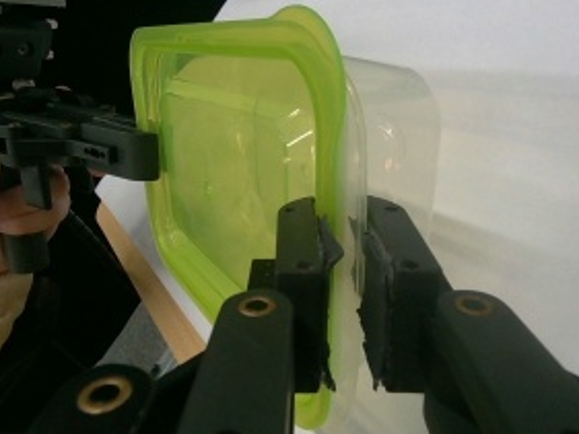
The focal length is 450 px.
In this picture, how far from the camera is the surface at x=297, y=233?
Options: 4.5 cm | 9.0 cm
9.0 cm
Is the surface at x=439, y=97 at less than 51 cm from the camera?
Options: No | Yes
Yes
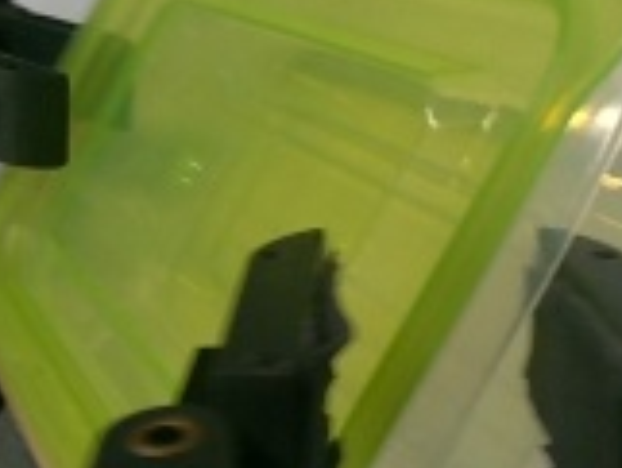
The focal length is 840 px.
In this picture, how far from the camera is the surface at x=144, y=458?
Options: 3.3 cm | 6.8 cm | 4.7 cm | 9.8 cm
6.8 cm
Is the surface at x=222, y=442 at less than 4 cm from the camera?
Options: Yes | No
No
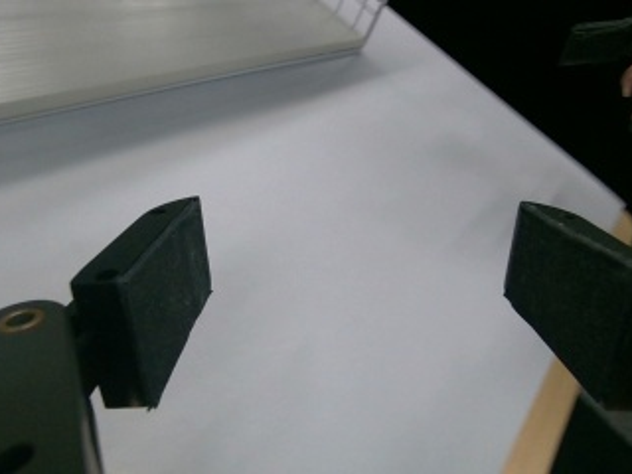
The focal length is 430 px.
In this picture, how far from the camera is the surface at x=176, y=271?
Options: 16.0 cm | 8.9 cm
8.9 cm
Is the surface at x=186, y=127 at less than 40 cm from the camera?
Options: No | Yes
Yes
